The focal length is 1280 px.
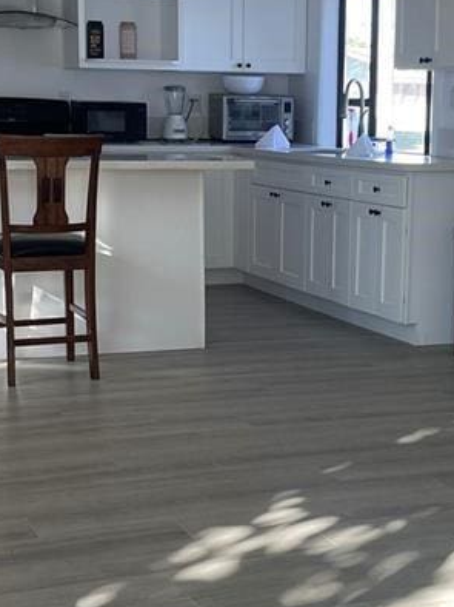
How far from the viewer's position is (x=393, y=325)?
672cm

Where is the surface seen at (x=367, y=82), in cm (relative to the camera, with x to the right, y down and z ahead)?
(97, -152, 883)

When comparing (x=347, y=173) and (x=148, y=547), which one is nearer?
(x=148, y=547)

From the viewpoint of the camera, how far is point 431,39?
22.6ft

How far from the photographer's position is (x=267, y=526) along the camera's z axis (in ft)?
12.2

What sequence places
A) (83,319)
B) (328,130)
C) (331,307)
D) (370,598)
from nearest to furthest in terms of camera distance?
1. (370,598)
2. (83,319)
3. (331,307)
4. (328,130)

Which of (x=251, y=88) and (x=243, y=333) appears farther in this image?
(x=251, y=88)

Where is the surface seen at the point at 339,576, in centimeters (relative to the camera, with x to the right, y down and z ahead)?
(29, 72, 333)

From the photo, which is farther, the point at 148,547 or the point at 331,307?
the point at 331,307

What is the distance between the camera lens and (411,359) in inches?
242

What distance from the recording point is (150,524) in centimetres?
374

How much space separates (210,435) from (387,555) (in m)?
1.38

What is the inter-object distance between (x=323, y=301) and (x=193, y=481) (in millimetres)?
3467

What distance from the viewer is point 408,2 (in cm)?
711

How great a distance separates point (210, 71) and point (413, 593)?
6.37m

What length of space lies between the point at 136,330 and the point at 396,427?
1870mm

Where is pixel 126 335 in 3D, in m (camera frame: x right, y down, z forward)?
(-0.49, 0.16, 6.32)

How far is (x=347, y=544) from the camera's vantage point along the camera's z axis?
356 centimetres

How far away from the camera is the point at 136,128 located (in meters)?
8.81

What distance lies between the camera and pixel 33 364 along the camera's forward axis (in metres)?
5.98

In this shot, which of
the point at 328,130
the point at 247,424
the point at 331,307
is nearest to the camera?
the point at 247,424

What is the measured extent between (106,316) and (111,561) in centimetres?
292

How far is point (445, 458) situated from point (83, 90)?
17.3 ft
